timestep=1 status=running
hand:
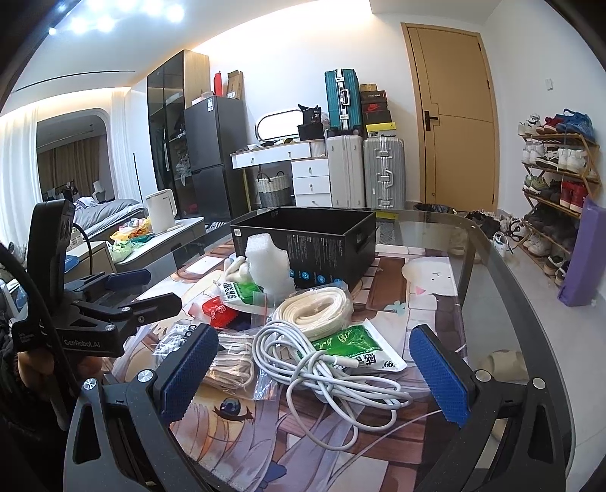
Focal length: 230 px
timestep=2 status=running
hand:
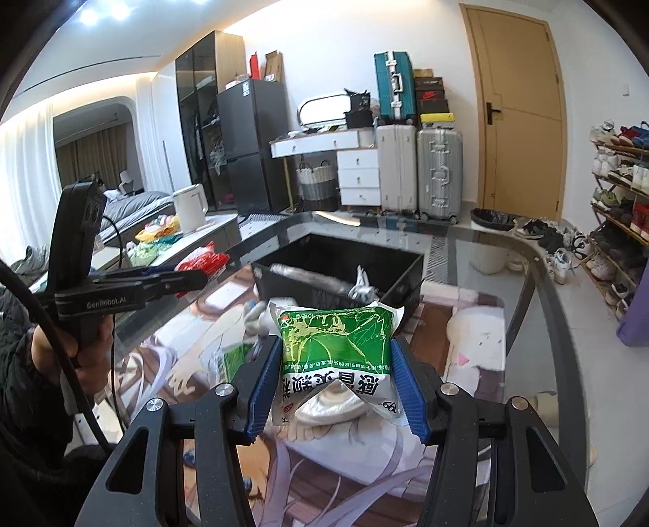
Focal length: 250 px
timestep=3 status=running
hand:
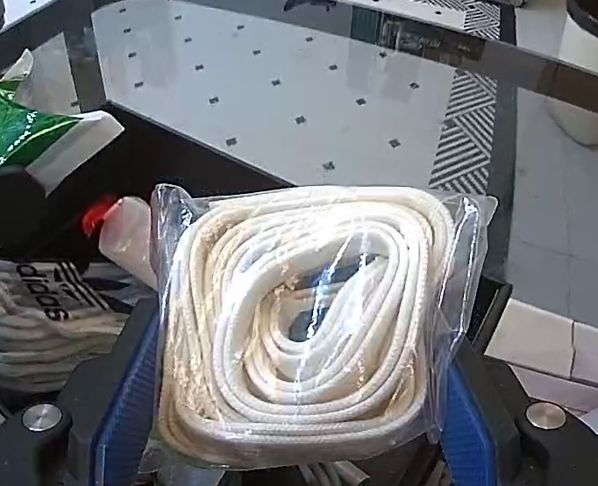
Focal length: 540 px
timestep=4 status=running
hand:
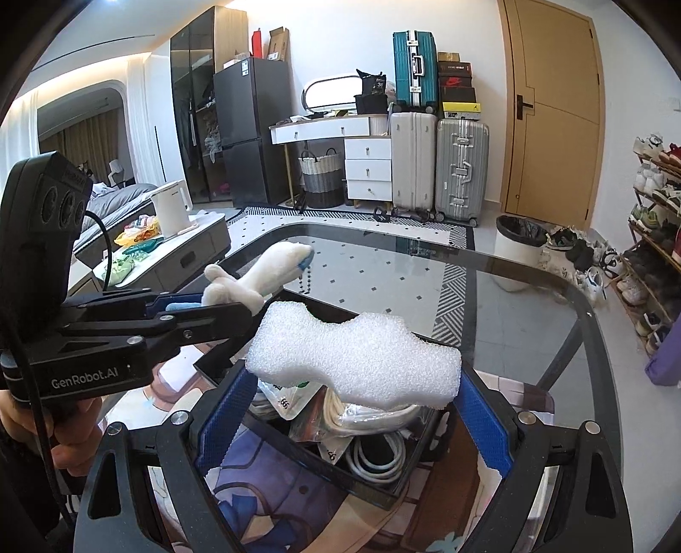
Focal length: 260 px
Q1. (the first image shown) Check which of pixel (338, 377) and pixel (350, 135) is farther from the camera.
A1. pixel (350, 135)

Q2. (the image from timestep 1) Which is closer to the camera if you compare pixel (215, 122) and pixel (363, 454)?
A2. pixel (363, 454)

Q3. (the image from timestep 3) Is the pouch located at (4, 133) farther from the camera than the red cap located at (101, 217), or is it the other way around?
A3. red cap

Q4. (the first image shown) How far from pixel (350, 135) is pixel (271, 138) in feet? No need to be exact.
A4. 3

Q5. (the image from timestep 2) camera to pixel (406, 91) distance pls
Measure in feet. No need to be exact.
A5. 5

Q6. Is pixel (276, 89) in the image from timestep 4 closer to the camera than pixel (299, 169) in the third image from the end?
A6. Yes.

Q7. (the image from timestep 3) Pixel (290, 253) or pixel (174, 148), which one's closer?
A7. pixel (290, 253)

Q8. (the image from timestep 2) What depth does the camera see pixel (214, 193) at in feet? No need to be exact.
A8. 9

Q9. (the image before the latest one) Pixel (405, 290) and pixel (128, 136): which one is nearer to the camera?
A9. pixel (405, 290)

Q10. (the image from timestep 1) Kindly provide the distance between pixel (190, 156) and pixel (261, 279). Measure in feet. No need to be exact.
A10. 9

